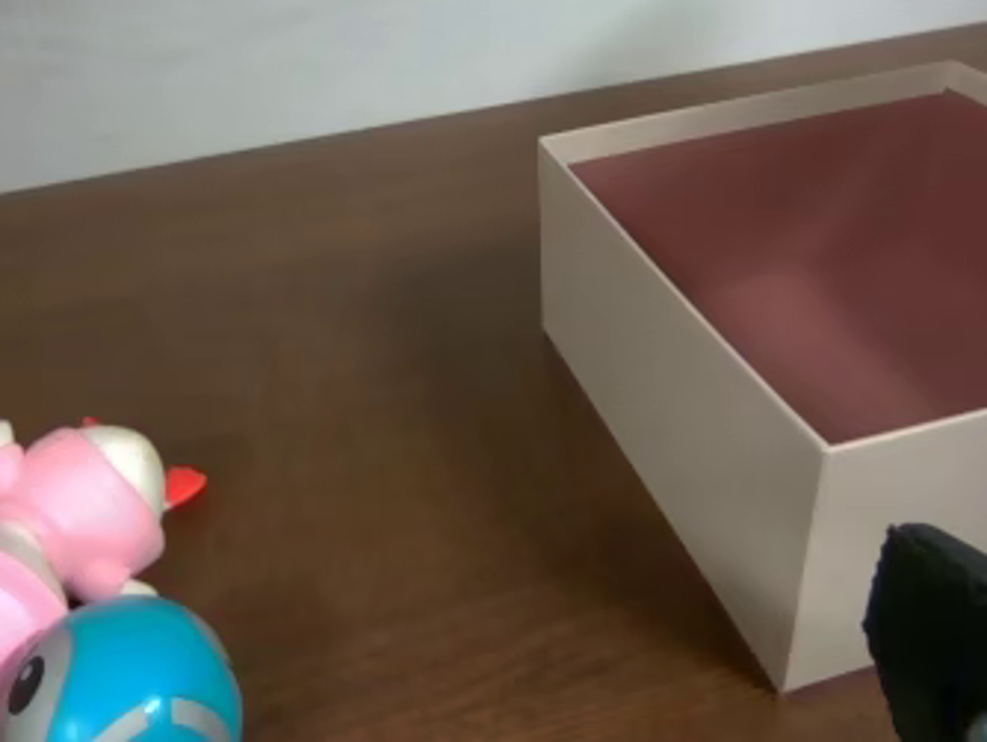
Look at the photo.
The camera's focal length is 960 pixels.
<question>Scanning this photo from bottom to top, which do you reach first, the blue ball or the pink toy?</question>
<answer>The blue ball</answer>
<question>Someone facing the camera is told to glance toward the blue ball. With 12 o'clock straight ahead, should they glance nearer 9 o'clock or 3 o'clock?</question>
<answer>3 o'clock</answer>
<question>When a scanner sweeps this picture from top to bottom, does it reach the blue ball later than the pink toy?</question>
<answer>Yes</answer>
